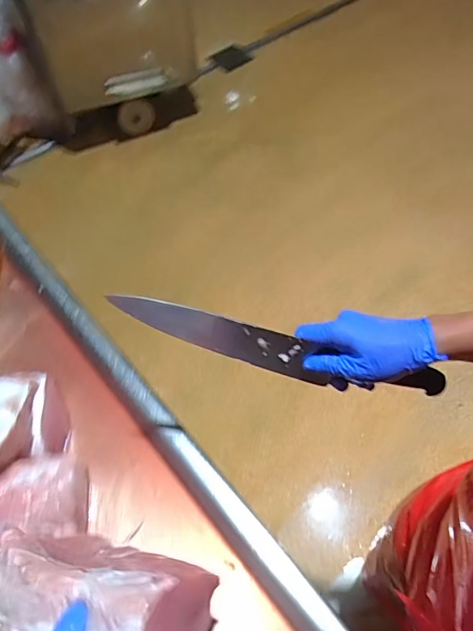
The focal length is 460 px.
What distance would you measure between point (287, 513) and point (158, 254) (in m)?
1.230

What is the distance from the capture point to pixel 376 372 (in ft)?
1.422

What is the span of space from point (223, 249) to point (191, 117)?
35.91 inches

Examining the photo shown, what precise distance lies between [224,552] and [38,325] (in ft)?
1.588

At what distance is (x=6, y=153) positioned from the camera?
252.0cm

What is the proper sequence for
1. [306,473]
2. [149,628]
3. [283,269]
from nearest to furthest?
[149,628] → [306,473] → [283,269]

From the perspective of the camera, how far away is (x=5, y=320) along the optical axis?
0.786 meters

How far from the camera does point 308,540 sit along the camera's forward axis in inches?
50.52

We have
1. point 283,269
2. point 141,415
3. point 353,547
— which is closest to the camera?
point 141,415

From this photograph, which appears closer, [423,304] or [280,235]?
[423,304]

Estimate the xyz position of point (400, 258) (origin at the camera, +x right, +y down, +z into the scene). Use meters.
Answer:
(0.659, -0.225, 1.791)

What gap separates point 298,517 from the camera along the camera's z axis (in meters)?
1.321

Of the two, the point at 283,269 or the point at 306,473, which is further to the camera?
the point at 283,269

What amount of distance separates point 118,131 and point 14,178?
615 millimetres

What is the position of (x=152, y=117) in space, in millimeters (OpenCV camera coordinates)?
(-412, -1000, 2460)

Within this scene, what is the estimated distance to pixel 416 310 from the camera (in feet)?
5.787

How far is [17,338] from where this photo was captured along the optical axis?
2.529 ft

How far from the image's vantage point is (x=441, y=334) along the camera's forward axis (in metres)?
0.422

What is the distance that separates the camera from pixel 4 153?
2.513m

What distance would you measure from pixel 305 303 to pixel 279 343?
1.400 metres

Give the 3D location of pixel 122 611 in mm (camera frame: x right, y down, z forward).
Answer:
(-79, 208, 317)

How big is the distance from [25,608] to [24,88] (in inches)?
99.56

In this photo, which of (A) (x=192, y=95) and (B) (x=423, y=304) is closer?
(B) (x=423, y=304)
